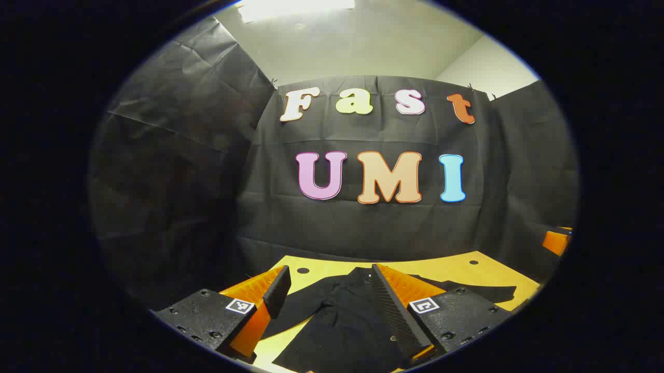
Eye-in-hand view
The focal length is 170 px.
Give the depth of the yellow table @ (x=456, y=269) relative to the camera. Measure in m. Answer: 0.498 meters
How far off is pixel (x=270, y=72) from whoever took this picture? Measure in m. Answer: 1.011 meters
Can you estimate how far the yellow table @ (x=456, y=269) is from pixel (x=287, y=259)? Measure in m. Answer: 0.805 meters
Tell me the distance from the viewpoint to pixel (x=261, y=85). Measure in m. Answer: 0.894 meters
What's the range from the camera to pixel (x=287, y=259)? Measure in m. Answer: 0.684 meters
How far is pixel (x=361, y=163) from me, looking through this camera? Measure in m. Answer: 0.853 meters
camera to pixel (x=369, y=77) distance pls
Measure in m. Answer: 0.865 meters
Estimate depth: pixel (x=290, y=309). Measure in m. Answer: 0.333 meters
